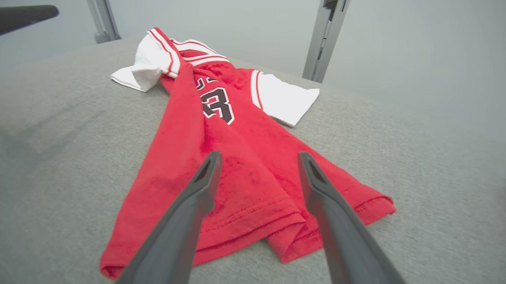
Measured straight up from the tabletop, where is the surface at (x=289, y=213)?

Its height is 1.1 inches.

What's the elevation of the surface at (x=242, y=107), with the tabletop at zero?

Its height is 0.9 inches.

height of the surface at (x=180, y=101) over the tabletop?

It's 1.3 inches up.

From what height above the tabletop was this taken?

It's 6.9 inches up.

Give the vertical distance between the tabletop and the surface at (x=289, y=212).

It's 1.1 inches up.

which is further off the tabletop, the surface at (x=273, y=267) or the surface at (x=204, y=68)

The surface at (x=204, y=68) is higher.

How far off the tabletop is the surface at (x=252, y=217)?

Its height is 0.8 inches.

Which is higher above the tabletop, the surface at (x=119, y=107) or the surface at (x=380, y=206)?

The surface at (x=380, y=206) is higher.

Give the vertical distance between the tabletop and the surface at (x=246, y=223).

Its height is 0.7 inches.

